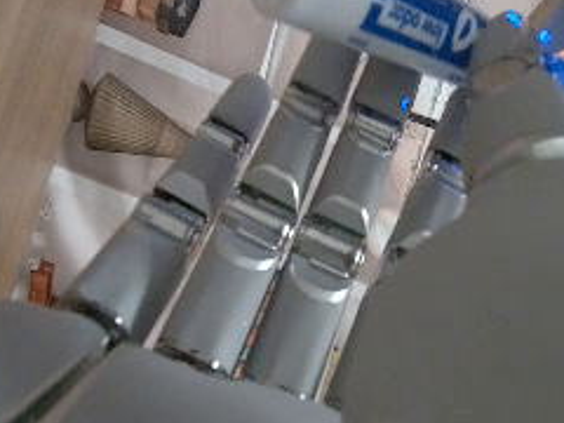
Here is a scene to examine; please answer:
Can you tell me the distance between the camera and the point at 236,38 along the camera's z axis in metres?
0.60

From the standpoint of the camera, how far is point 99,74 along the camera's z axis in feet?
1.92

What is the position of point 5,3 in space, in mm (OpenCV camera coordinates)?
(-189, -131, 390)

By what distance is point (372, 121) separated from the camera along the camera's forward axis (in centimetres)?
12.9

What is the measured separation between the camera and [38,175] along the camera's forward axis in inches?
21.07

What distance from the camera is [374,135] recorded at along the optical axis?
0.421 ft

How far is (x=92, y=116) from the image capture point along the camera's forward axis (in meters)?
0.58

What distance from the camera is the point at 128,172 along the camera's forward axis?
1.920ft

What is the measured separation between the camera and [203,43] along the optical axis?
59.9 cm

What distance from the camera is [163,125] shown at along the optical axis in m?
0.59
